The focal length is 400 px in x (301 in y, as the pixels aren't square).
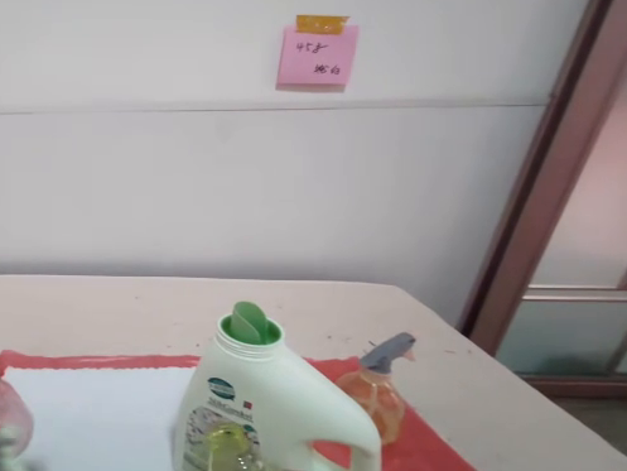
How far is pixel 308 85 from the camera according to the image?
83.7cm

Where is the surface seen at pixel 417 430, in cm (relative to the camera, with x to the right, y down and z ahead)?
(10.7, 32.2, 64.6)

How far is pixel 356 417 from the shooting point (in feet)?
1.343

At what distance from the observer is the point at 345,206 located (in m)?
1.119

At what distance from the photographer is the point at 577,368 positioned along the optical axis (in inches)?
61.74

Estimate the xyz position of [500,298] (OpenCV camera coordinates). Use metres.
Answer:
(0.382, 0.189, 1.259)

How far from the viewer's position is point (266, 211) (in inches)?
43.86

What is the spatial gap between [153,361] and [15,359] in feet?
0.712

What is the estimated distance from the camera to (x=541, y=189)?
1.115 m

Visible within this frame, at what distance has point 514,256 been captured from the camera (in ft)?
3.929

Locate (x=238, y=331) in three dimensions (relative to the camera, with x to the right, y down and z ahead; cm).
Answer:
(-6.3, 11.3, 37.1)

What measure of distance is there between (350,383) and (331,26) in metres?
0.788

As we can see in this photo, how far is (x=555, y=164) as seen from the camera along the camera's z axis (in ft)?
3.515

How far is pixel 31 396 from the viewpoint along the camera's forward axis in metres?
0.473
